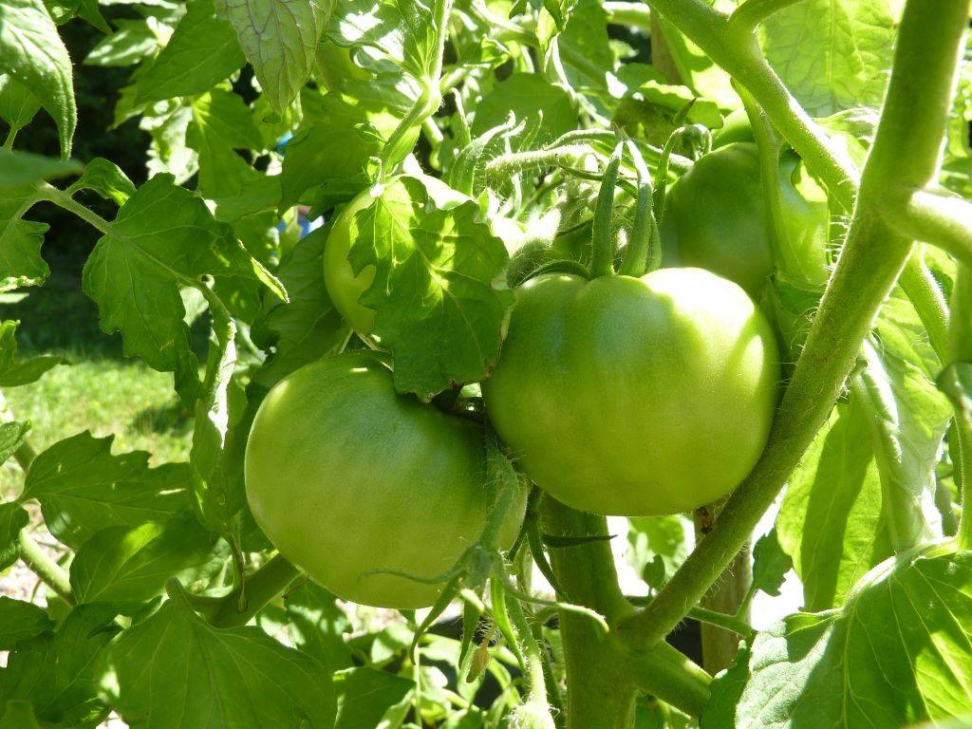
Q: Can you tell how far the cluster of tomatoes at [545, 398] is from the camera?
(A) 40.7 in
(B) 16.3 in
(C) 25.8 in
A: B
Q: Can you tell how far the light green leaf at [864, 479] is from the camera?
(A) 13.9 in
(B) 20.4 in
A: B
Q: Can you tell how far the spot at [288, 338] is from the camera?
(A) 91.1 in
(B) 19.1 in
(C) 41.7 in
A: B
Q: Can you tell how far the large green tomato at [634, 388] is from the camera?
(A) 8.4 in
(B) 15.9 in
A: B
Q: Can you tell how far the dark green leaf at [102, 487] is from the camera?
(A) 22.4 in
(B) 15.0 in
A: A
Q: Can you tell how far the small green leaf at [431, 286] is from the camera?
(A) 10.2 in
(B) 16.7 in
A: B
